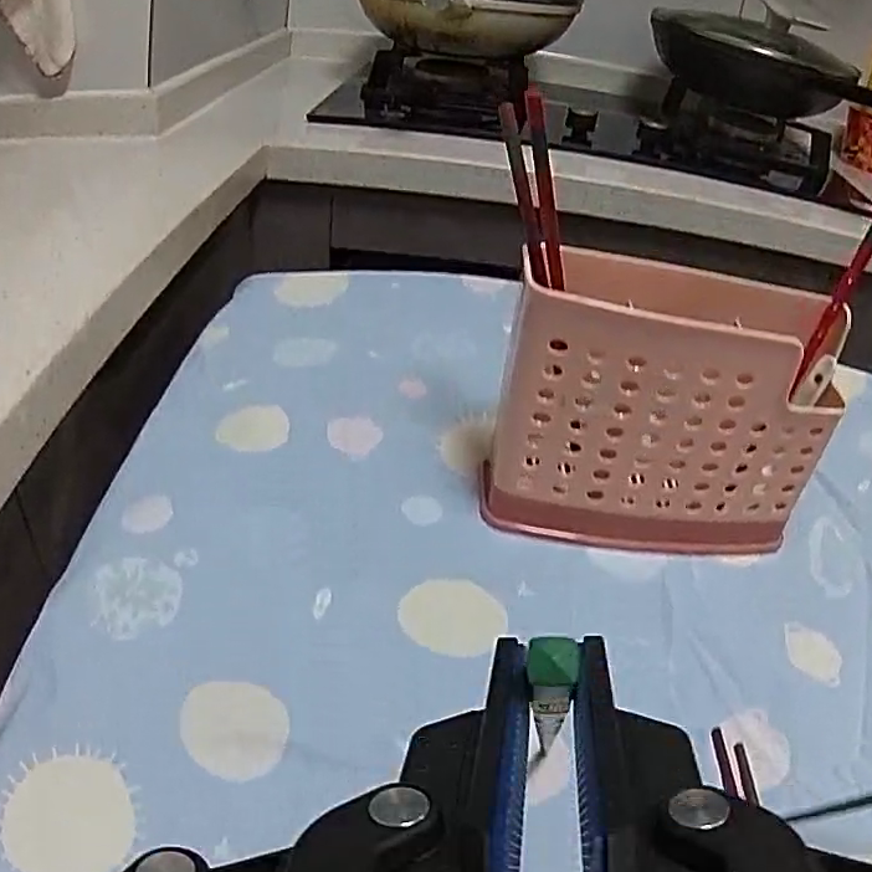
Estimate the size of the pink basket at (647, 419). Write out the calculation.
Real size ≈ 16.0 cm
Opposite edges: (643, 550), (696, 269)
Size in the image = √((696 − 643)² + (550 − 269)²) = 286 px
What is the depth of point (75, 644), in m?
0.30
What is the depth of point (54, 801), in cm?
24.2
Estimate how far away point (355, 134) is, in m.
0.80
